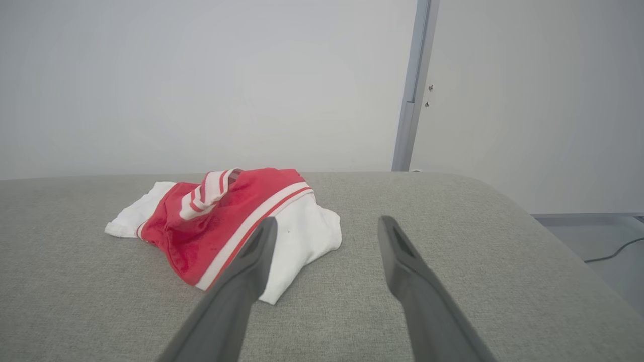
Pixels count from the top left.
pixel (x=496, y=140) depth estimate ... 66 cm
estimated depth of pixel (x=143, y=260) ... 25 cm
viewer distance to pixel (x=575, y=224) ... 79 cm
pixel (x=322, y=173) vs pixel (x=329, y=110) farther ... pixel (x=329, y=110)
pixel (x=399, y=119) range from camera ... 61 cm
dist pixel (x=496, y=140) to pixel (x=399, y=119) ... 29 cm
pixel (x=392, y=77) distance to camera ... 56 cm
